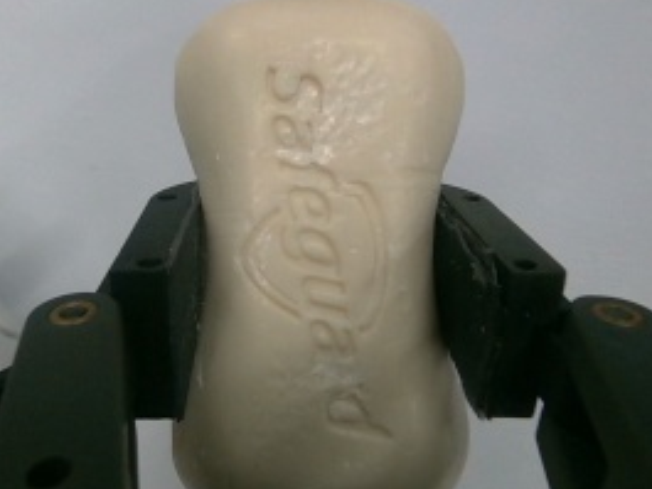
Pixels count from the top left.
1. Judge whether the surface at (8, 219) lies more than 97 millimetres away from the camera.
Yes.
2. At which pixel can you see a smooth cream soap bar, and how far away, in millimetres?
(323, 249), 75 millimetres
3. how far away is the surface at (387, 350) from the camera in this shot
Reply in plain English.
The camera sees the surface at (387, 350) at a depth of 76 millimetres.
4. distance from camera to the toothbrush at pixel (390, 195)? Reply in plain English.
This image doesn't seem to have a toothbrush in it.
